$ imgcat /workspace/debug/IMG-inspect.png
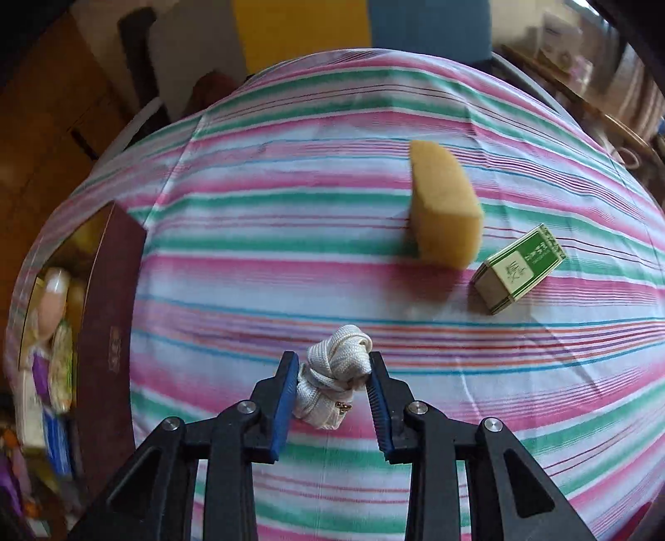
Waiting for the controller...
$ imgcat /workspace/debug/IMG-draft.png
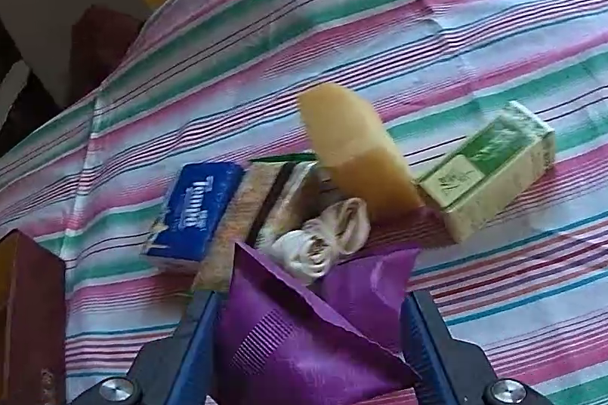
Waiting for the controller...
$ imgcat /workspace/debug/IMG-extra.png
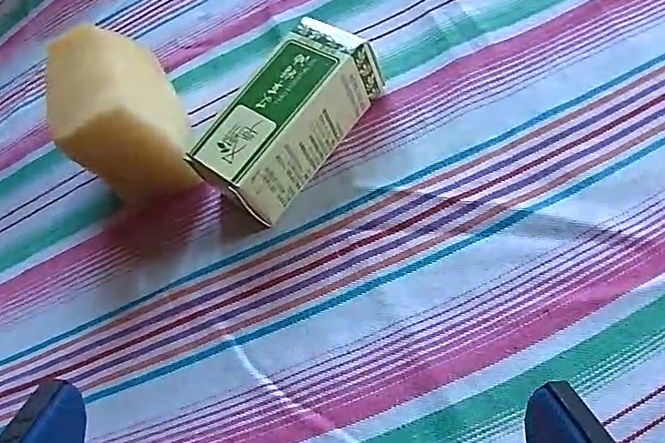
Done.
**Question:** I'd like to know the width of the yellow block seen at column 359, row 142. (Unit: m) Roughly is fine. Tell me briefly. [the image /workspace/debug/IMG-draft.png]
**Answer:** 0.04 m

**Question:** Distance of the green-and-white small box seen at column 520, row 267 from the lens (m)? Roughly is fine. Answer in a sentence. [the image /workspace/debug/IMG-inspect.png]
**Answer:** The camera is 0.12 m from the green-and-white small box seen at column 520, row 267.

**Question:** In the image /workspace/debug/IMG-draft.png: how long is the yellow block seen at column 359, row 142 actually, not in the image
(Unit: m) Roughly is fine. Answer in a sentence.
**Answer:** I'd say 0.08 m.

